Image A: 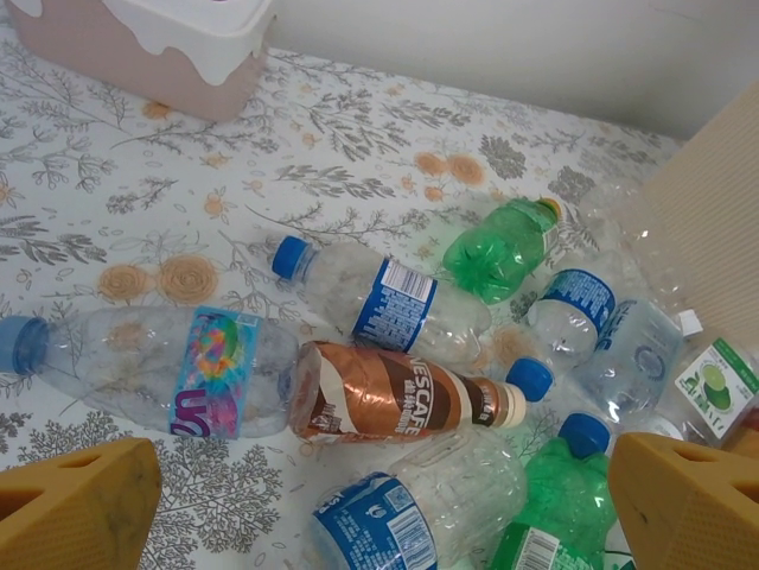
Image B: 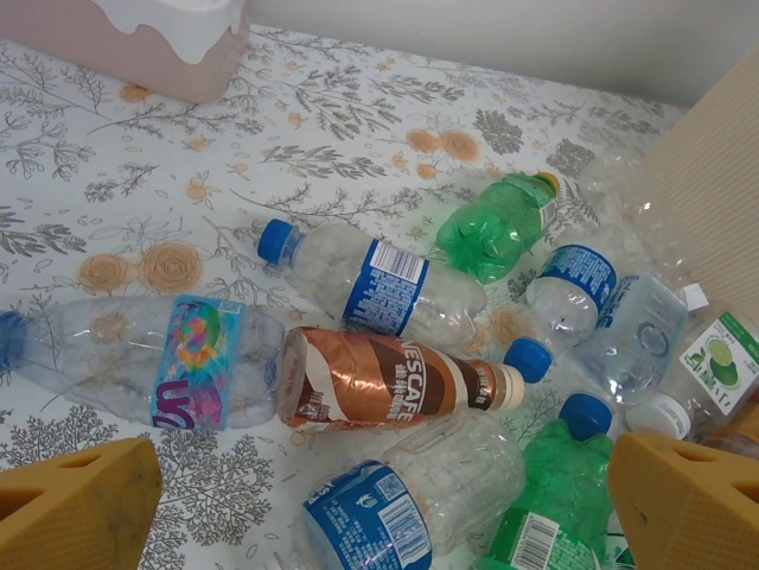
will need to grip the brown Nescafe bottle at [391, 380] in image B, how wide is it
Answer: around 2.0 inches
